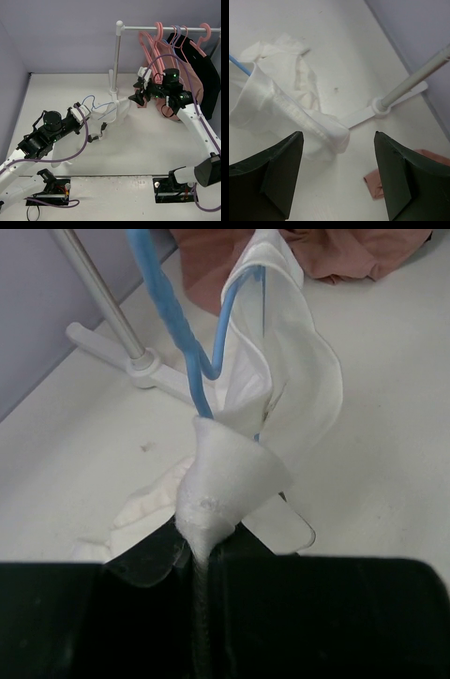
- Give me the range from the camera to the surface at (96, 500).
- Approx. 486mm
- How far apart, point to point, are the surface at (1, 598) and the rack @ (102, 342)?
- Approx. 618mm
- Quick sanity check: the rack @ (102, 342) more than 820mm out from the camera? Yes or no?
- No
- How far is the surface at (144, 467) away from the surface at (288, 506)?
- Approx. 199mm
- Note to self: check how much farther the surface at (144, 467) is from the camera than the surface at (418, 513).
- Approx. 109mm
